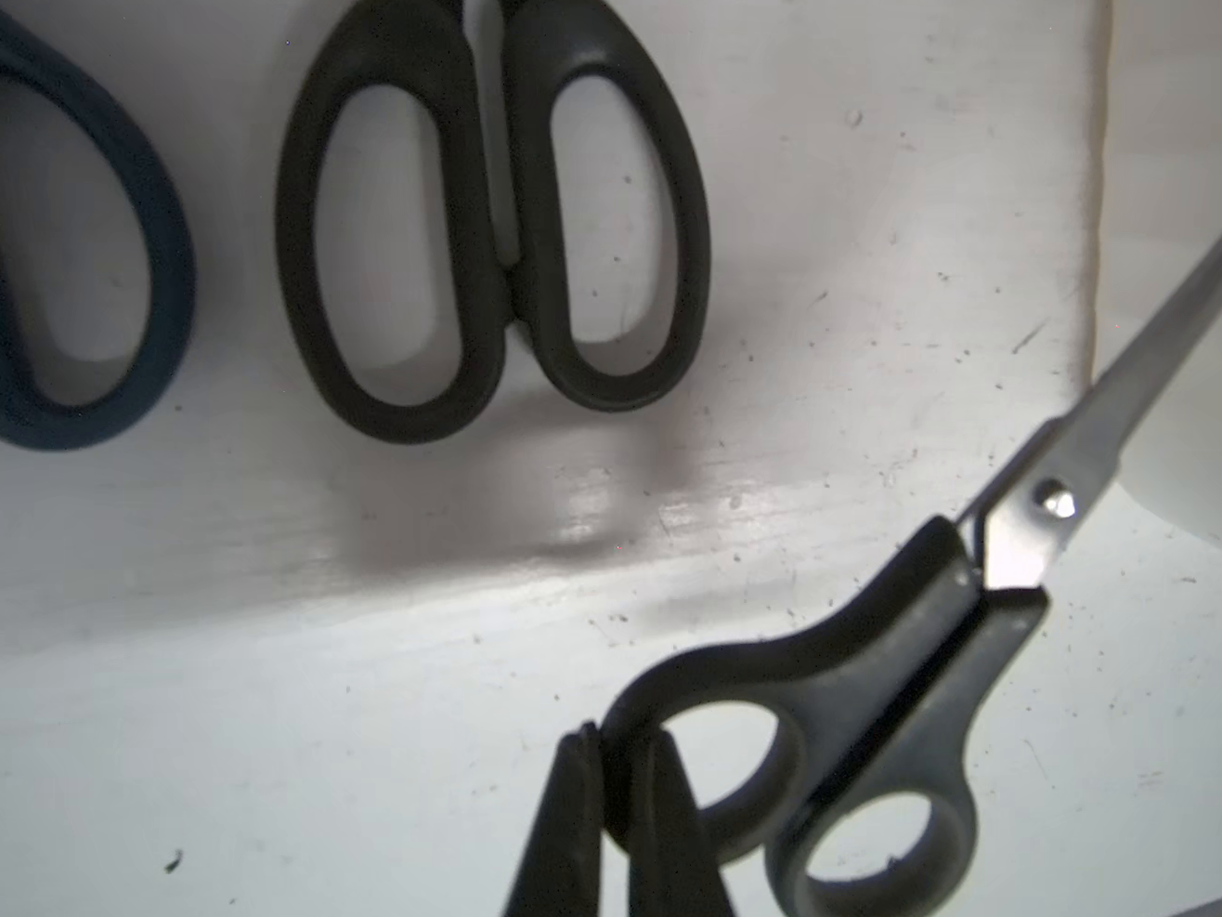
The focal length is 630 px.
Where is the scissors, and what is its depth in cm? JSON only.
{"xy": [396, 44], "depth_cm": 9.4}
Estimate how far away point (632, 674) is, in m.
0.142
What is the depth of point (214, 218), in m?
0.100
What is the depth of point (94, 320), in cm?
10.0
